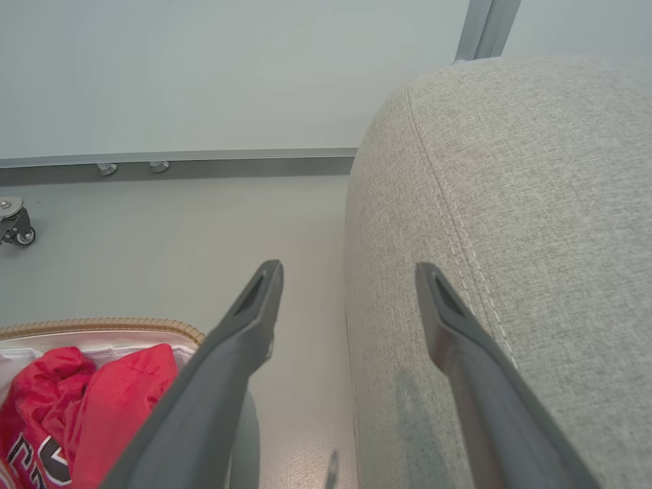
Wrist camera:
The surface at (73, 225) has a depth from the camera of 24.0 inches.
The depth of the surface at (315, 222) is 24.0 inches.
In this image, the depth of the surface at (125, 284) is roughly 20.9 inches.
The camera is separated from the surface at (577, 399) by 4.3 inches.
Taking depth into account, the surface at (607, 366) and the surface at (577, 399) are 0.6 inches apart.
